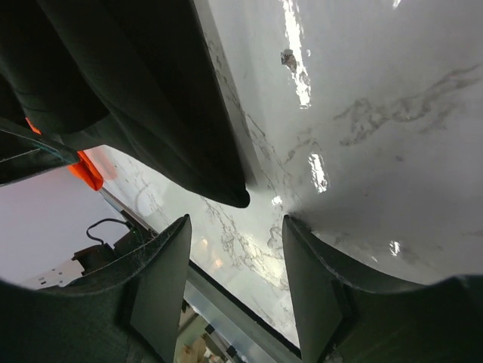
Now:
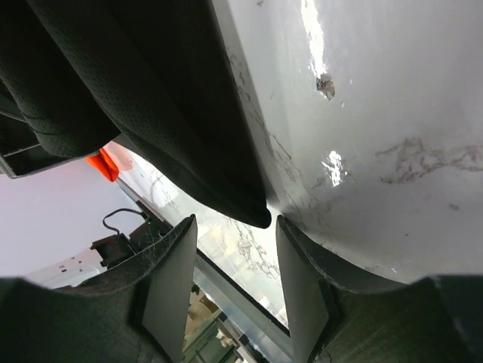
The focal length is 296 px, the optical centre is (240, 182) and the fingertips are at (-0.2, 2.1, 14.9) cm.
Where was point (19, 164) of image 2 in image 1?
[2, 173]
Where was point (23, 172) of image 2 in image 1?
[5, 181]
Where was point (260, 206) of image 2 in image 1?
[240, 188]
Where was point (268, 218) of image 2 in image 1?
[246, 199]
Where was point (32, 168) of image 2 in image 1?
[15, 176]
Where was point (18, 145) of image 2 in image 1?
[2, 155]
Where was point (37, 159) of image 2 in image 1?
[20, 168]
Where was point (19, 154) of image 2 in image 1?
[3, 163]
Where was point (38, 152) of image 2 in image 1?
[21, 160]
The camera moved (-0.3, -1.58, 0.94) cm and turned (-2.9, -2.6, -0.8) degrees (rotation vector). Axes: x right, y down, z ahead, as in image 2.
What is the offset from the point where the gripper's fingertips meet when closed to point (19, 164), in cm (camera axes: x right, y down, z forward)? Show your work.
In image 1: (2, 173)
Lens distortion: small
Without the rotation = (2, 173) rotated by (2.9, 2.6, 0.8) degrees = (23, 155)
Parallax in y = 155 − 164 = -9 px, too small to triangulate
Depth by eye ≈ 26.8 cm
Right of the camera ≈ -20.2 cm
Down from the camera ≈ -1.6 cm
From the fingertips = (right, down, depth) − fingertips = (-20.2, -1.6, 26.8) − (-0.2, 2.1, 14.9) = (-20.0, -3.7, 11.9) cm
Is that point where the fingertips would close? no
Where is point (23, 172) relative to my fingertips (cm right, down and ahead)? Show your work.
In image 1: (5, 181)
Lens distortion: small
Without the rotation = (5, 181) rotated by (2.9, 2.6, 0.8) degrees = (26, 163)
Parallax in y = 163 − 172 = -9 px, too small to triangulate
Depth by eye ≈ 27.0 cm
Right of the camera ≈ -20.1 cm
Down from the camera ≈ -0.9 cm
From the fingertips = (right, down, depth) − fingertips = (-20.1, -0.9, 27.0) − (-0.2, 2.1, 14.9) = (-19.9, -3.0, 12.1) cm
Is that point where the fingertips would close? no
